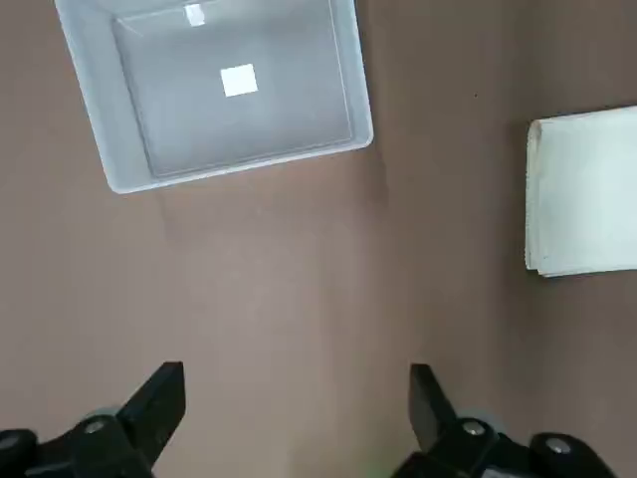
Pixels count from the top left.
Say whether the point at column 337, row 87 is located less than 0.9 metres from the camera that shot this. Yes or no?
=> Yes.
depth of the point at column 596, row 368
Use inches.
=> 24.8
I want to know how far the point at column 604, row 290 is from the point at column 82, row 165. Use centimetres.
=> 81.5
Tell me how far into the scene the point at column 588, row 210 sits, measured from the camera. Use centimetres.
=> 56.3
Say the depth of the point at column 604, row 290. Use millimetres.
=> 603
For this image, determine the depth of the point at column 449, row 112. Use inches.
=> 21.4
